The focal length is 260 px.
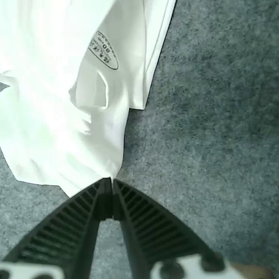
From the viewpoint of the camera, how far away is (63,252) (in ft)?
0.26

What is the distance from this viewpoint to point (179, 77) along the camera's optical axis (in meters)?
0.20

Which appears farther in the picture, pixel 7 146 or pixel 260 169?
pixel 260 169

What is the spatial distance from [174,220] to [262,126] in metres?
0.14

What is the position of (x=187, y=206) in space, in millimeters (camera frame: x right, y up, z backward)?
(37, -52, -206)

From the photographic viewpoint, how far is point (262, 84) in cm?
19.3

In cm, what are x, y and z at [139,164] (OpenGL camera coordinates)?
(0.0, -2.0, -20.8)

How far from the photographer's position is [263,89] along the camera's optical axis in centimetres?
19.4

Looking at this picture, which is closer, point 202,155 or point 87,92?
point 87,92

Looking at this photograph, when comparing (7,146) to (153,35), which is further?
(153,35)

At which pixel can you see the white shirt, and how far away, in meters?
[70,93], 0.139 meters

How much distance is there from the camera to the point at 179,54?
19.5cm

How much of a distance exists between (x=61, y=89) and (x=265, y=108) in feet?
0.47

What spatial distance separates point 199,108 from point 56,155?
10.9cm

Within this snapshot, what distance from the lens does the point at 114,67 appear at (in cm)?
17.0

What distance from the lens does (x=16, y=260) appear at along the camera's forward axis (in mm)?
74

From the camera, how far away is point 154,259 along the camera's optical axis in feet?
0.25
